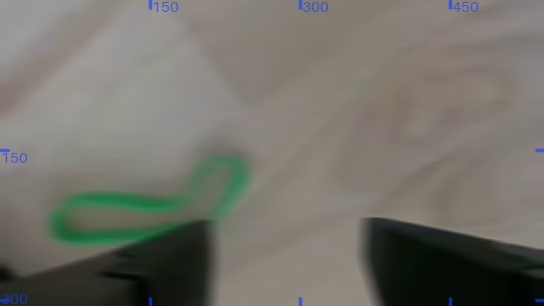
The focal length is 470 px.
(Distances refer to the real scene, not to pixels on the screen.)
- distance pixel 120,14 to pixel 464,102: 104 millimetres
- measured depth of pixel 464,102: 139 millimetres
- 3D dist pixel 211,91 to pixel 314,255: 67 millimetres
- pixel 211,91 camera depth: 144 millimetres
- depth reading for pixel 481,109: 140 millimetres
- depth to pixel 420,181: 150 millimetres
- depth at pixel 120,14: 137 millimetres
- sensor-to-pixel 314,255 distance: 164 millimetres
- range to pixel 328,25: 134 millimetres
